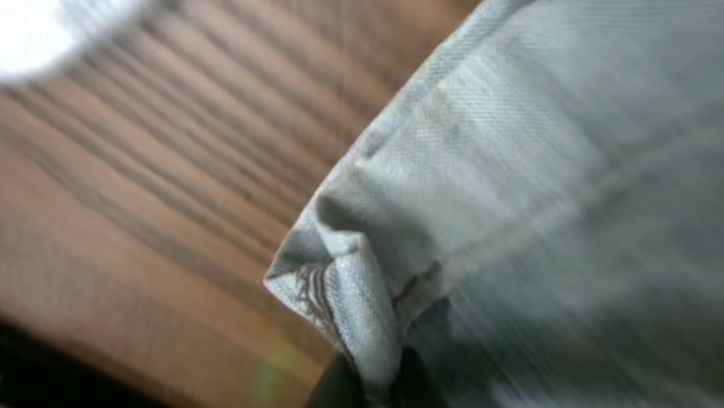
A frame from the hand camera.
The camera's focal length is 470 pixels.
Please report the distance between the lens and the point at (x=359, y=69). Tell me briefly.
Close to 8.3 centimeters.
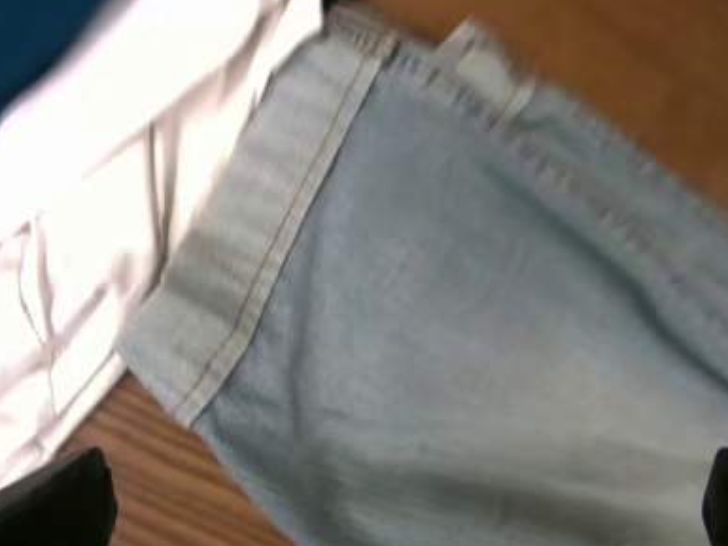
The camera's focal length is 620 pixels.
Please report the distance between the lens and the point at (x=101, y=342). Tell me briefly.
Close to 21.8 centimeters.
